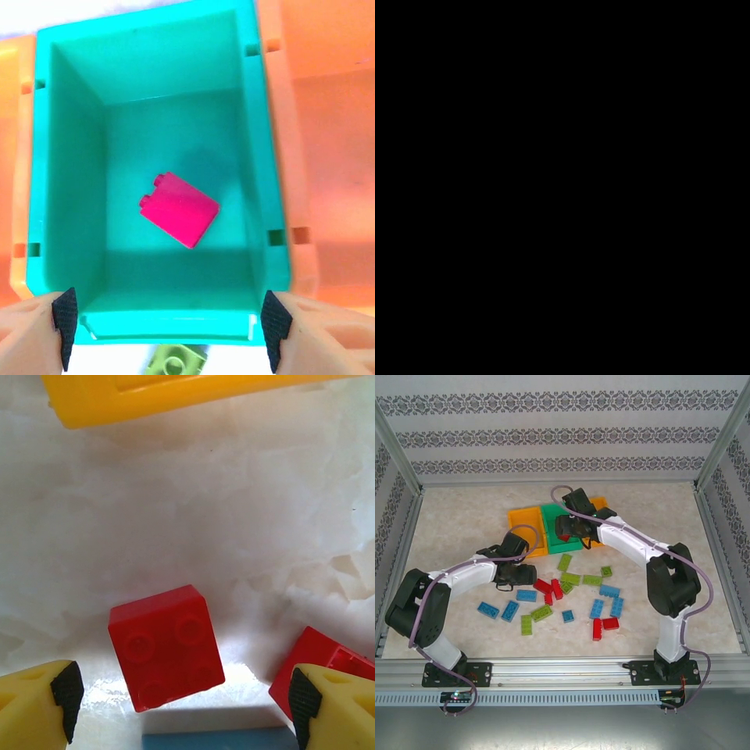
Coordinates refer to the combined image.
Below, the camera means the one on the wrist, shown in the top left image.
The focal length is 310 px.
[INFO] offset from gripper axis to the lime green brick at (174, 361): right 5 mm, then down 108 mm
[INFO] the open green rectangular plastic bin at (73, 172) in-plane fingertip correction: left 56 mm, then up 2 mm
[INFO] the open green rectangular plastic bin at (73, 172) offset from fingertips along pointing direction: 102 mm
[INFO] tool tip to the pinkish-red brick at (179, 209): 88 mm
